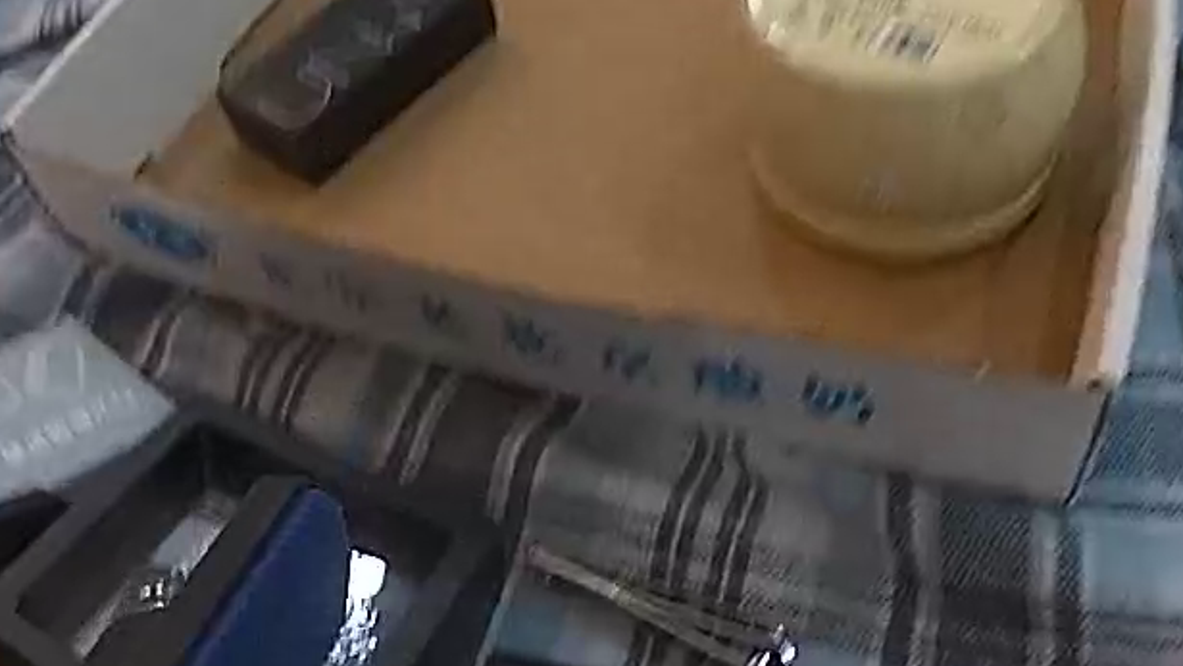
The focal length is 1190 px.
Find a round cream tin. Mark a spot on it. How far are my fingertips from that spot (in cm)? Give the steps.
Where the fingertips would meet: at (773, 493), depth ≈ 12.9 cm
Round cream tin: at (914, 24), depth ≈ 22.4 cm
Ahead = object depth − fingertip depth = 22.4 − 12.9 = 9.5 cm
Right of the fingertips ≈ 2.8 cm
Down from the fingertips ≈ -6.4 cm
Distance = √(ahead² + right² + down²) = √(9.5² + 2.8² + (-6.4)²) = 11.8 cm
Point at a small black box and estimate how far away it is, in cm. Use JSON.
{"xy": [304, 102], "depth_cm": 26.3}
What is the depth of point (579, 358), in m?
0.207
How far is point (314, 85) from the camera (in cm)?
26.8
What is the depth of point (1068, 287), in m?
0.234
